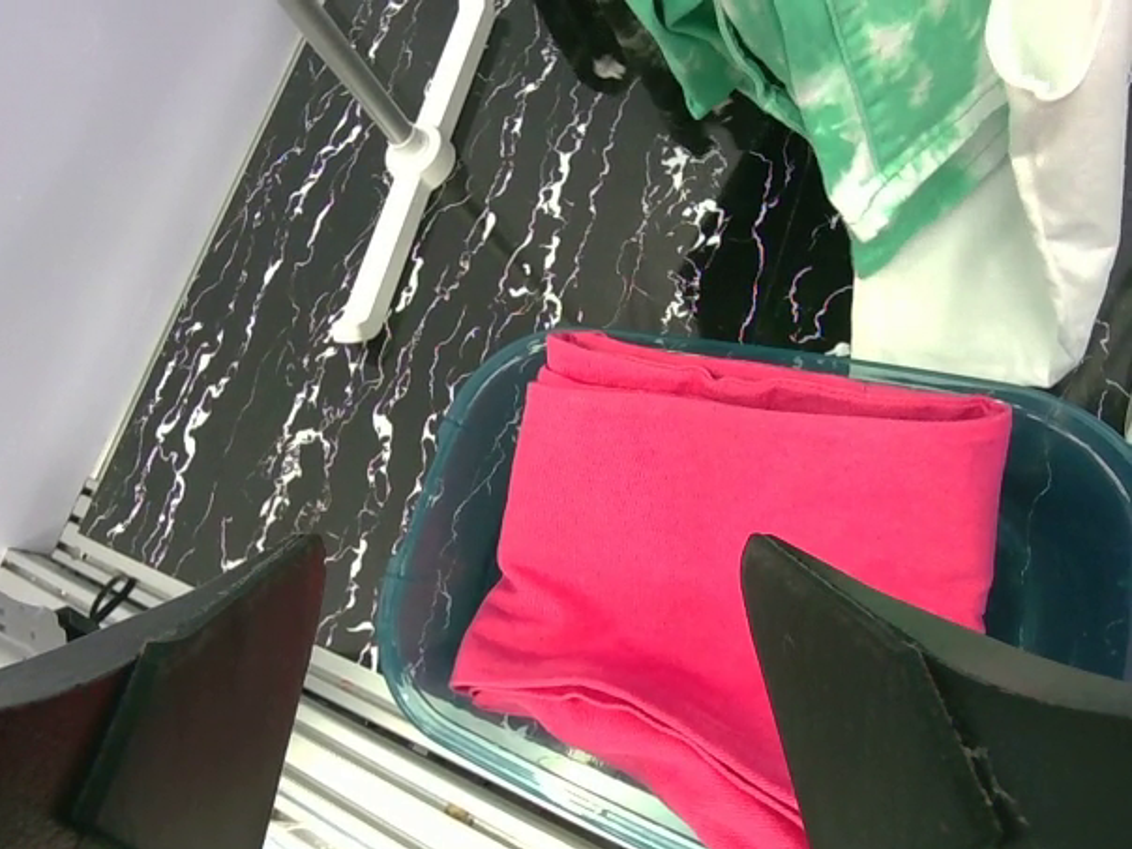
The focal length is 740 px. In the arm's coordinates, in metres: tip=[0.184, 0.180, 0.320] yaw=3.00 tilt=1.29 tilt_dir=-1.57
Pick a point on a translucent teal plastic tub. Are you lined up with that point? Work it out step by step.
Translucent teal plastic tub: at (1063, 580)
Going straight down, the gripper lands at: (778, 679)
Gap right in the picture ≈ 0.144 m
Gap up in the picture ≈ 0.041 m
Picture right, in the arm's axes = (cos(yaw), sin(yaw)) = (cos(3.00), sin(3.00)) = (-0.990, 0.141)
Picture up, in the arm's axes = (-sin(yaw), cos(yaw)) = (-0.141, -0.990)
Move = gap right * picture right + gap up * picture up = 0.144 * (-0.990, 0.141) + 0.041 * (-0.141, -0.990) = (-0.148, -0.020) m
Goal = tip + move = (0.184, 0.180) + (-0.148, -0.020) = (0.036, 0.160) m
Length of the move = sqrt((-0.148)^2 + (-0.020)^2) = 0.149 m
Lined up (within 0.02 m)? 0.149 >= 0.02, so no
